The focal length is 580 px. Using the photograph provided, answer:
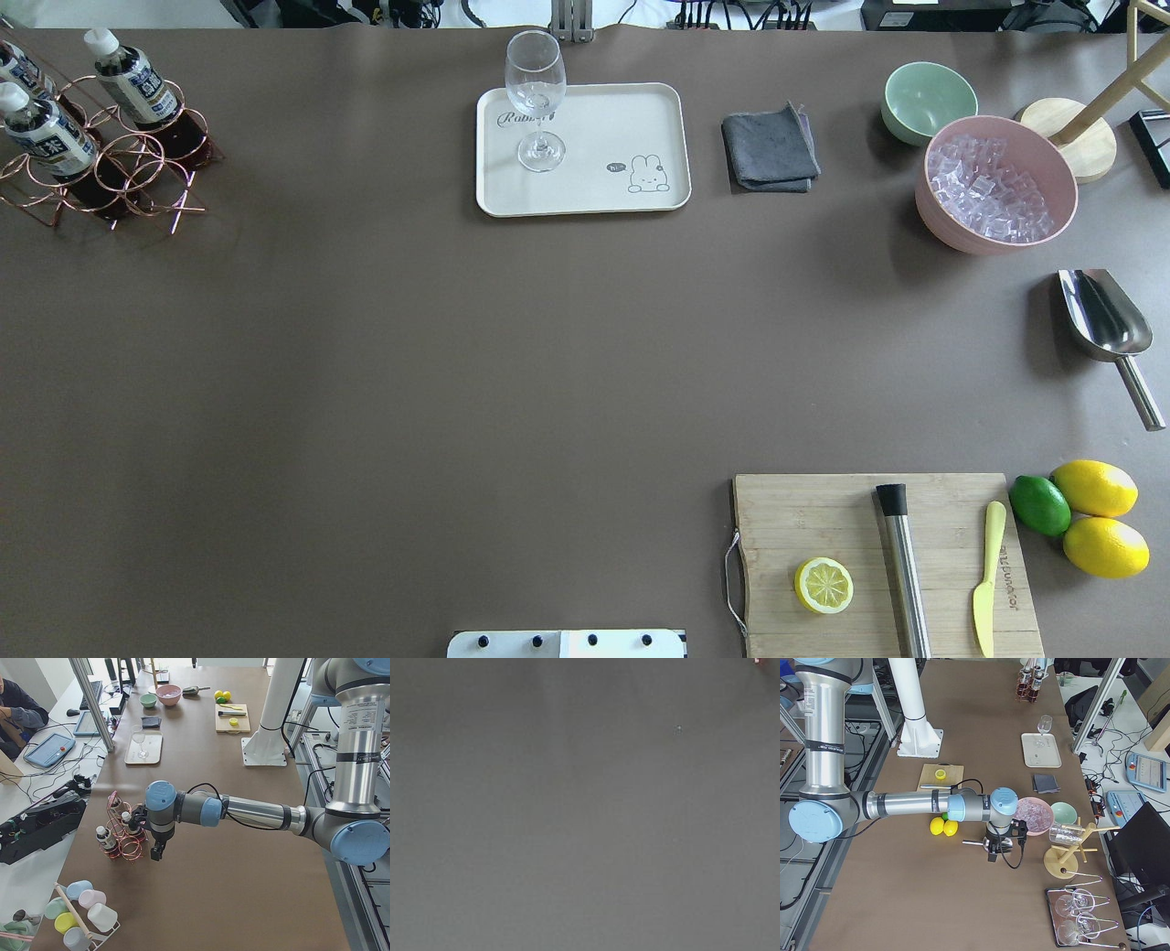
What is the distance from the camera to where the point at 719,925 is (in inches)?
14.74

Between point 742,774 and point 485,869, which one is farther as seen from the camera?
point 485,869

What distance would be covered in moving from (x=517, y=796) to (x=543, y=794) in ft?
0.06

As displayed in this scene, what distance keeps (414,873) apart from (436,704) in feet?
0.37

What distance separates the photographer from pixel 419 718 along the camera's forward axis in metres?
0.41

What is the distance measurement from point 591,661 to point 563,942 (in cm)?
18.9

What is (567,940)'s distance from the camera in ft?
1.28

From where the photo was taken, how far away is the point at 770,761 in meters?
0.37

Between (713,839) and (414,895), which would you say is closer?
(713,839)

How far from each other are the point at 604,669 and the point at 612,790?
8.2 centimetres

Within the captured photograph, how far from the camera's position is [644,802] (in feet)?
1.26

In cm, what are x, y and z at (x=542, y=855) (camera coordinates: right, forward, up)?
(-2.8, 39.4, -3.4)

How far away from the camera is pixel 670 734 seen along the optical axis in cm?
38.3

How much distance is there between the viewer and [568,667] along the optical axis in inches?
15.54

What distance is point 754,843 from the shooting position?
1.221 ft

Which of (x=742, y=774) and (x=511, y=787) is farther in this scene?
(x=511, y=787)

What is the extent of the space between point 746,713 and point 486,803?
18.4cm

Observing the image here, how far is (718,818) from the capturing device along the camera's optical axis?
0.38 metres

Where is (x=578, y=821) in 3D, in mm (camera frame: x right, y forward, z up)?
(-4, 391, -12)

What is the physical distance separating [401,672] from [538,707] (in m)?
0.10

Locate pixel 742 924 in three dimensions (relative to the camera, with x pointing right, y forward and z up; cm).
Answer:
(10.2, 37.2, -7.9)
